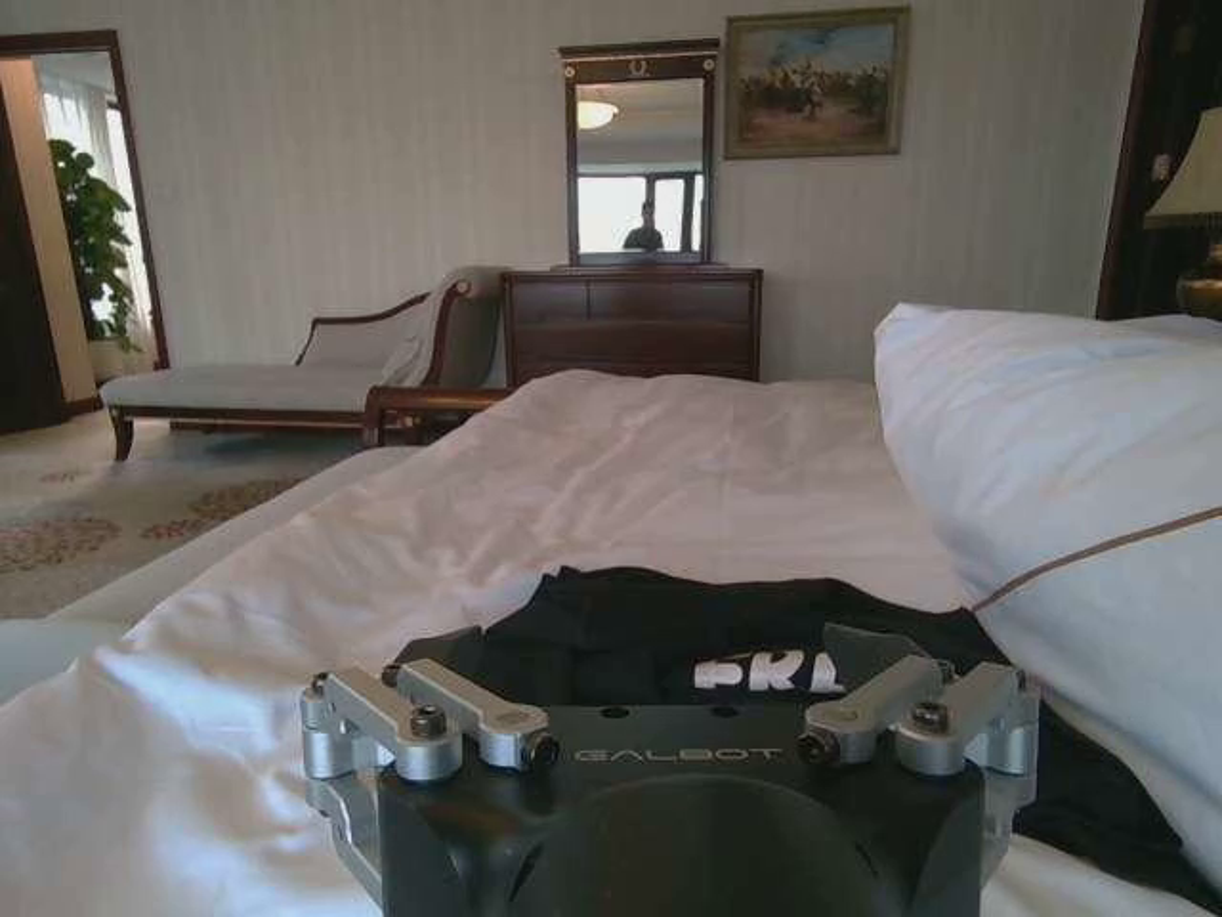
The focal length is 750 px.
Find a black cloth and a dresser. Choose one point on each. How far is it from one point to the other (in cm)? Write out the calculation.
Black cloth: pixel (621, 635), depth: about 51.1 cm
Dresser: pixel (621, 319), depth: about 329.3 cm
Offset across the image: about 75.9 cm
Depth offset = 329.3 - 51.1 = 278.2 cm
Straight-line distance = sqrt(offset across the image^2 + depth offset^2) = sqrt(75.9^2 + 278.2^2) = 288.4 cm
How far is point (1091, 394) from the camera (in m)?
0.481
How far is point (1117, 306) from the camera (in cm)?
325.5
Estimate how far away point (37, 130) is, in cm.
423.5
